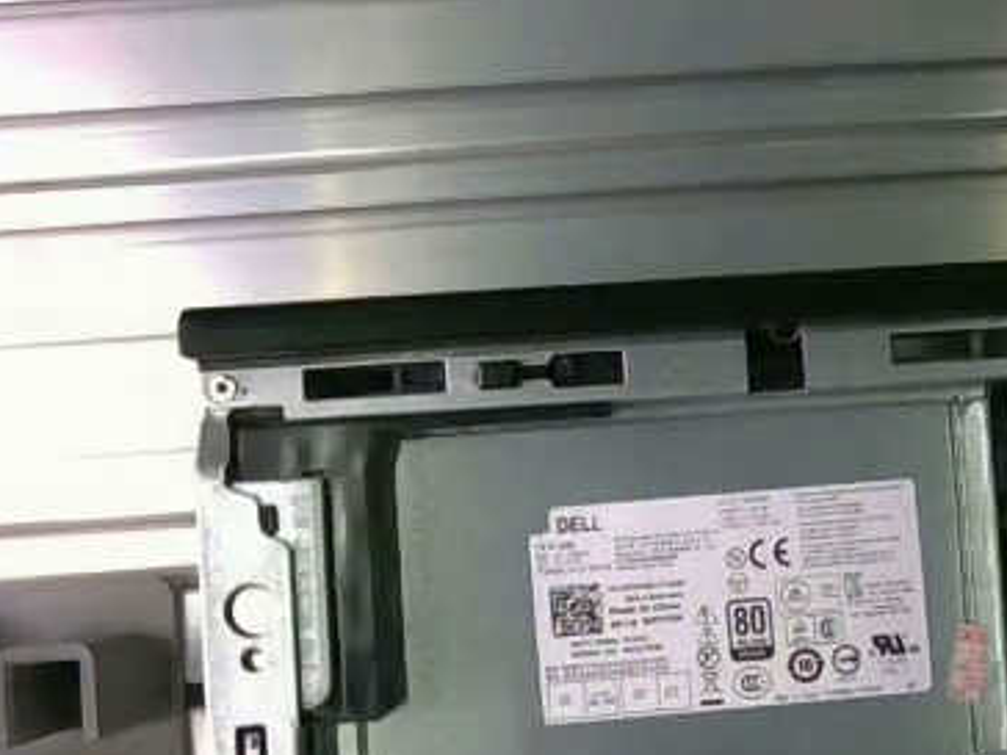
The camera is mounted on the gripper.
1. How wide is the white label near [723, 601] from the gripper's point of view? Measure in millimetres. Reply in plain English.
From the image, the width of the white label near [723, 601] is estimated at 41 millimetres.
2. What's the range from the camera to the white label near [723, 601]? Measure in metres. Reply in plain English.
The camera is separated from the white label near [723, 601] by 0.215 metres.
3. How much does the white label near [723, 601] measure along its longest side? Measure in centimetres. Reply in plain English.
At full length, the white label near [723, 601] measures close to 7.7 centimetres.
